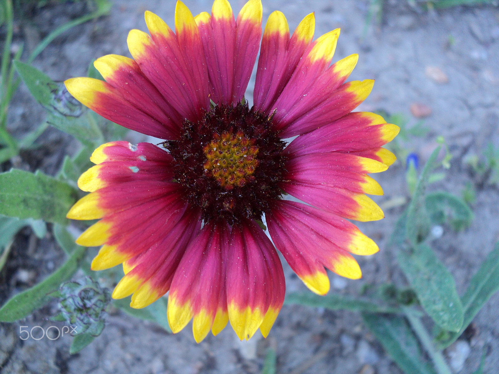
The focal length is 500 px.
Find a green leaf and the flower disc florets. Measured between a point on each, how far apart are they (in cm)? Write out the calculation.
Green leaf: pixel (337, 302), depth ≈ 13.2 cm
Flower disc florets: pixel (229, 162), depth ≈ 10.7 cm
Offset across the image ≈ 4.5 cm
Depth offset = 13.2 − 10.7 = 2.5 cm
Total distance = √(offset across the image² + depth offset²) = √(4.5² + 2.5²) = 5.1 cm
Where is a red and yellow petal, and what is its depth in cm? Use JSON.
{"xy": [198, 282], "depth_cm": 9.6}
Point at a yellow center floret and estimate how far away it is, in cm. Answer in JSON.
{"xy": [231, 159], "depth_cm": 10.8}
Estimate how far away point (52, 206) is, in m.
0.122
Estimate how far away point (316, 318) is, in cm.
14.8
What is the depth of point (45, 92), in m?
0.124
